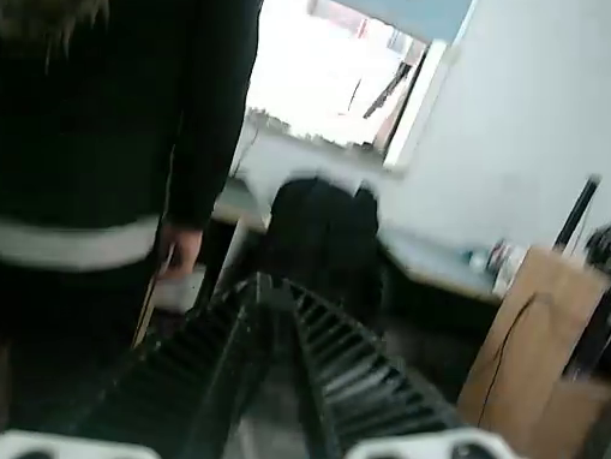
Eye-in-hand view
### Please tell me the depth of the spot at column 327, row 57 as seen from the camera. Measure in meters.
2.084 m, roughly.

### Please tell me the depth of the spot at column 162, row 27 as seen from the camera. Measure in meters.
0.656 m, roughly.

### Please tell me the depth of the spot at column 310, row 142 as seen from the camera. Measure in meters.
2.149 m, roughly.

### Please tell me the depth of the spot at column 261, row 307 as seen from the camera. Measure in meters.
0.127 m, roughly.

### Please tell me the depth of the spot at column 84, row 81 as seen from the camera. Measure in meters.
0.655 m, roughly.

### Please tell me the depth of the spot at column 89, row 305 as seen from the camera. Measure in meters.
0.828 m, roughly.

